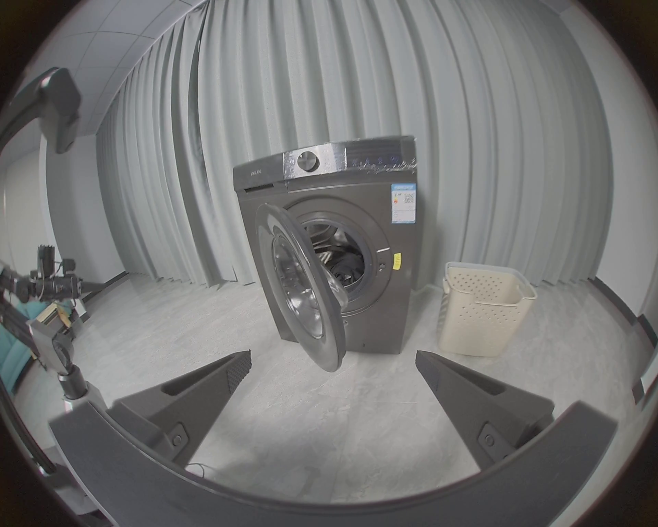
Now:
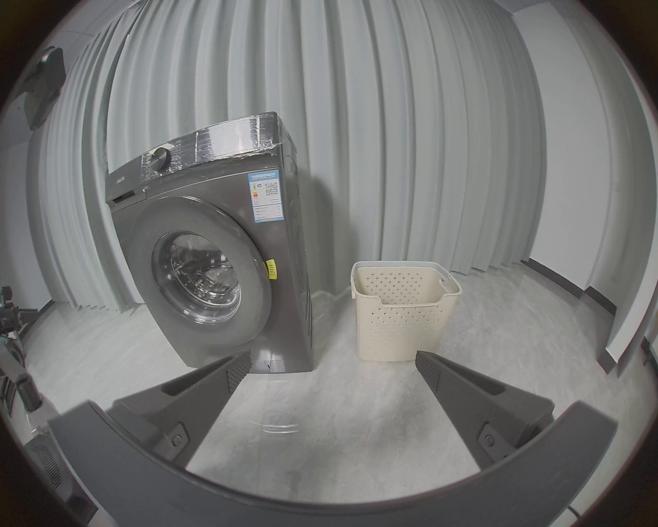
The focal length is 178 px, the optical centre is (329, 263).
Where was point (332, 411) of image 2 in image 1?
[414, 390]
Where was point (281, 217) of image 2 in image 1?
[413, 221]
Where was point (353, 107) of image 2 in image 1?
[444, 117]
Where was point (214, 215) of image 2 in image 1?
[356, 213]
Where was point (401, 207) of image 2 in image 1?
[484, 214]
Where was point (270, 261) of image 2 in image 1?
[397, 255]
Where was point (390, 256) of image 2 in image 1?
[472, 259]
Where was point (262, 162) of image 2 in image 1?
[404, 176]
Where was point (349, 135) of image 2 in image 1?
[440, 143]
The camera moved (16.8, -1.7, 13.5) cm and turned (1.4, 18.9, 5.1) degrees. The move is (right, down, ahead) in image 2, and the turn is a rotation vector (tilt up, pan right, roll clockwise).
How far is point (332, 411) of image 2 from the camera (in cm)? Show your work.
Match in image 1: (414, 390)
Lens distortion: too large to triangulate
Depth ~ 50.0 cm
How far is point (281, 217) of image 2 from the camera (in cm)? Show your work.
Match in image 1: (413, 221)
Lens distortion: too large to triangulate
Depth ~ 38.4 cm
